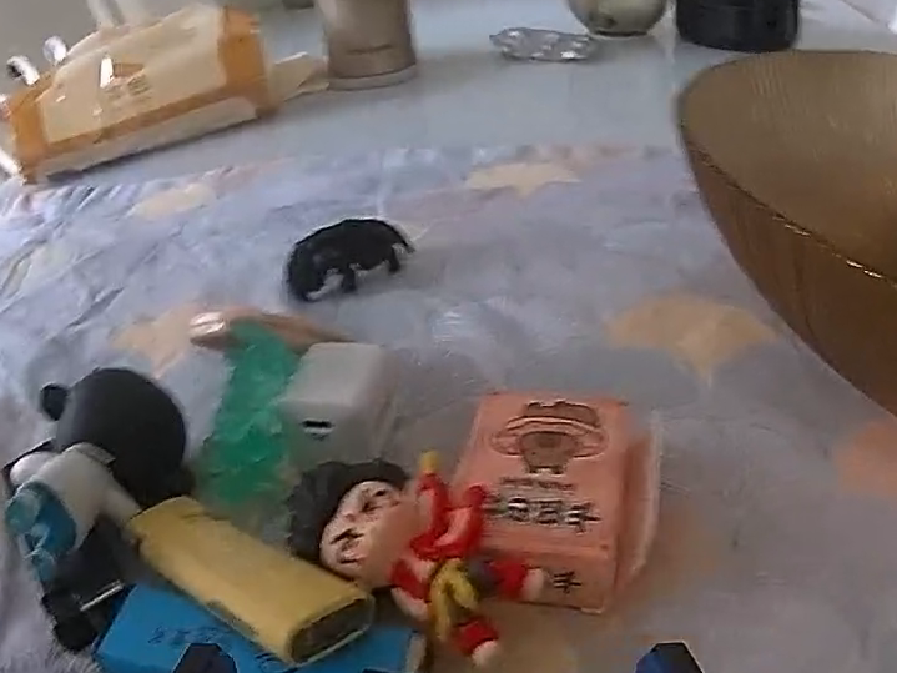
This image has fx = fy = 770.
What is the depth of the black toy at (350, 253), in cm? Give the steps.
Physical size ≈ 4.9 cm
Endpoints: (288, 283), (401, 230)
Size in pixels = √((401 − 288)² + (283 − 230)²) = 125 px
Distance from the camera = focal length × physical size ÷ size in pixels = 770 × 4.9 ÷ 125 = 30.2 cm
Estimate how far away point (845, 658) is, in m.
0.15
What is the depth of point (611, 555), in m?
0.16
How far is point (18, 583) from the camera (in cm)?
20.0
